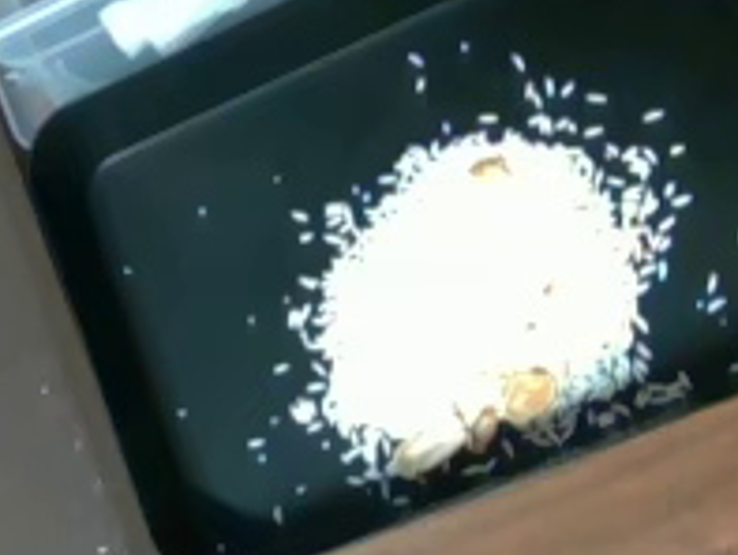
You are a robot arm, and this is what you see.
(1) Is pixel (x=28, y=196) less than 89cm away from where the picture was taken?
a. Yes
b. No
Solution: a
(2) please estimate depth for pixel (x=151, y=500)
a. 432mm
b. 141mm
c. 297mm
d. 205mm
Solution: a
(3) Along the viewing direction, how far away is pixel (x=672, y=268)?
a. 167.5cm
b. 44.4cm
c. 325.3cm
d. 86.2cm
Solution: b
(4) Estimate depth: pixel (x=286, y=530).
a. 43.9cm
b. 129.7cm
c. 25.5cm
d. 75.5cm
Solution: a
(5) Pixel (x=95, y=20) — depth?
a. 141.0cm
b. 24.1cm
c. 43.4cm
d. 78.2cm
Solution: c
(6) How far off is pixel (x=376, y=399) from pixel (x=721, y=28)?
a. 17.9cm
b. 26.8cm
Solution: a
